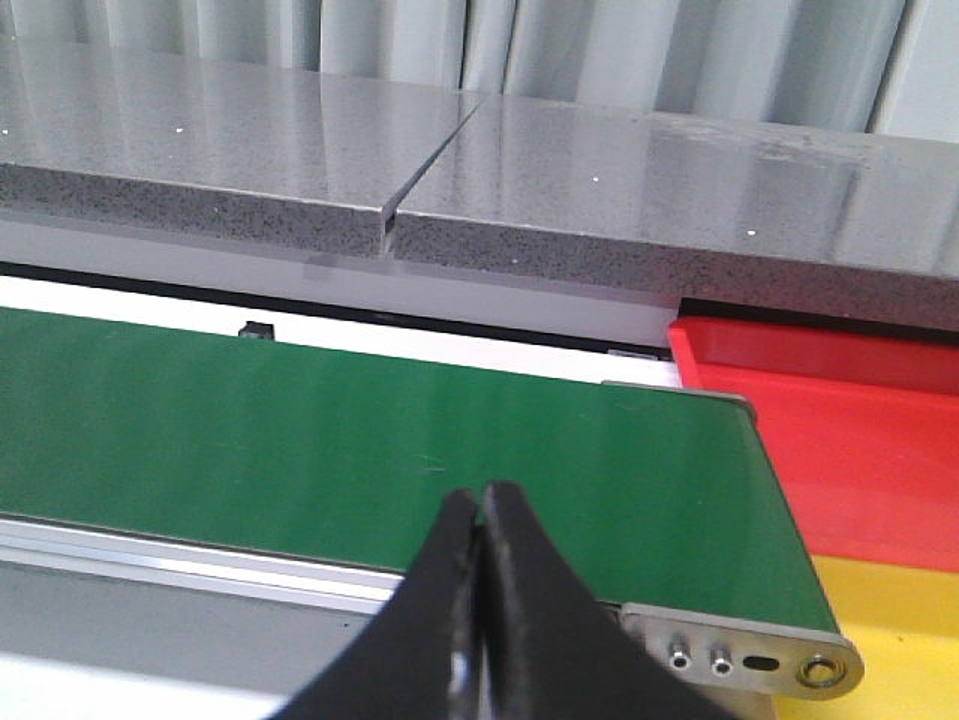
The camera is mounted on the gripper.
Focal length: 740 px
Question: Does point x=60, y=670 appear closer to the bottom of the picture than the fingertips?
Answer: Yes.

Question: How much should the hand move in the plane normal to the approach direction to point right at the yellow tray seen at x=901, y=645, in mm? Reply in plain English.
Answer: Go 186 mm right and 172 mm down.

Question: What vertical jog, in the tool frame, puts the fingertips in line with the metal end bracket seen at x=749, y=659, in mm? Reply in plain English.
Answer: Shift 116 mm down.

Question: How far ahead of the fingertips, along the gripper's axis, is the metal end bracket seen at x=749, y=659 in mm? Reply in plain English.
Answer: About 99 mm, forward only.

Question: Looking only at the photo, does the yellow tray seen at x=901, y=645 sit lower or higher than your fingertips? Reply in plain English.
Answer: The yellow tray seen at x=901, y=645 is lower in the photo.

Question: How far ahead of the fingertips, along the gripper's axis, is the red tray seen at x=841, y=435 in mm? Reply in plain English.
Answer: About 341 mm, forward only.

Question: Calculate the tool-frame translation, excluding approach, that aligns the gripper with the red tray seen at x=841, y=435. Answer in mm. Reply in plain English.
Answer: Go 236 mm right and 158 mm down.

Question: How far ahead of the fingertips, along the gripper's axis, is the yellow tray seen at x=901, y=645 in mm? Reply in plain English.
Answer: About 167 mm, forward only.

